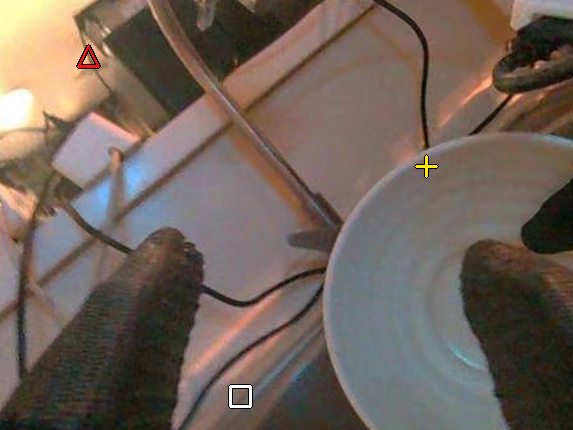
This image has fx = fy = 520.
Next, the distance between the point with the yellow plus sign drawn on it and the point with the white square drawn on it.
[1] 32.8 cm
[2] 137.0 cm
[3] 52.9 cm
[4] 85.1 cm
1
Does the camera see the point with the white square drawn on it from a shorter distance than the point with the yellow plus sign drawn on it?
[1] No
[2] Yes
1
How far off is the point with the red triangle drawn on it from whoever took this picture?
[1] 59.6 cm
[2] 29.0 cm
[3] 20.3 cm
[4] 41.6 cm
1
